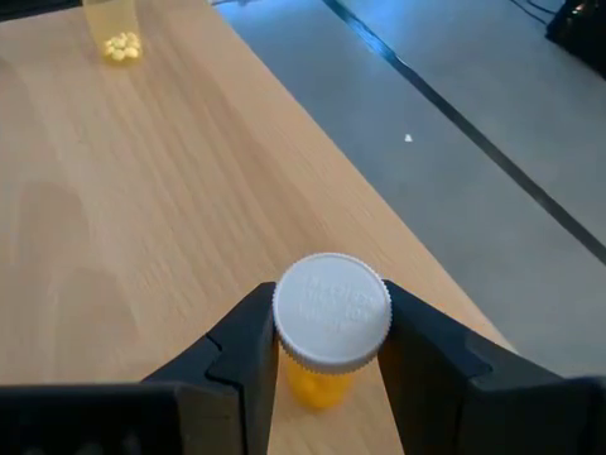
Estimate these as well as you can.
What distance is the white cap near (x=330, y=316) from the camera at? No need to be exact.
3 in
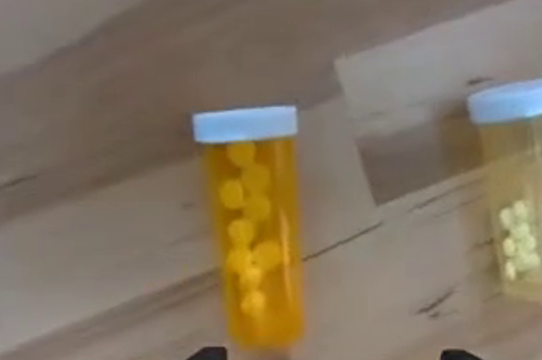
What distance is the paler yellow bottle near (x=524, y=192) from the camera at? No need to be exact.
7 in
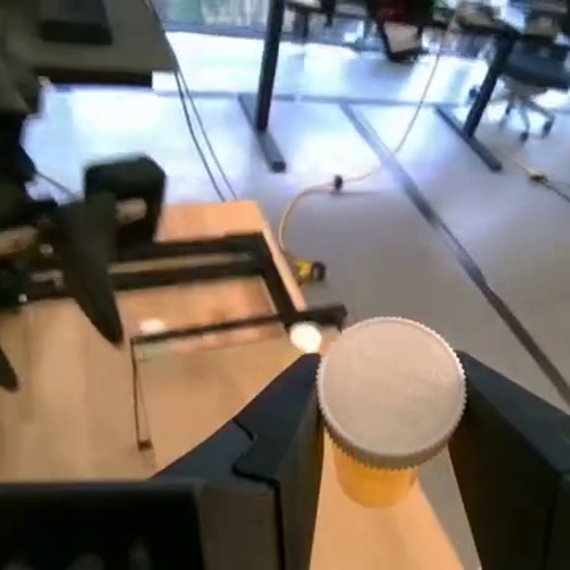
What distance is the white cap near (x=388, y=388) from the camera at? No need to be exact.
3 in
